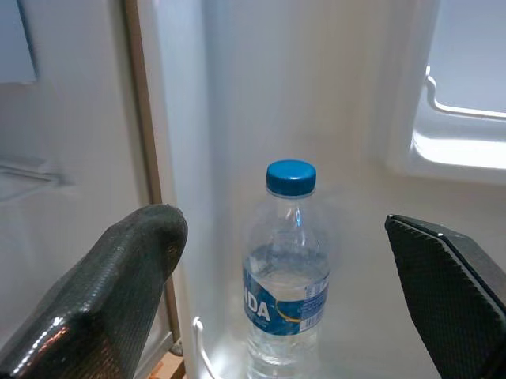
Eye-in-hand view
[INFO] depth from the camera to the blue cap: 18.3 cm
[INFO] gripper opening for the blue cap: 2.8 cm
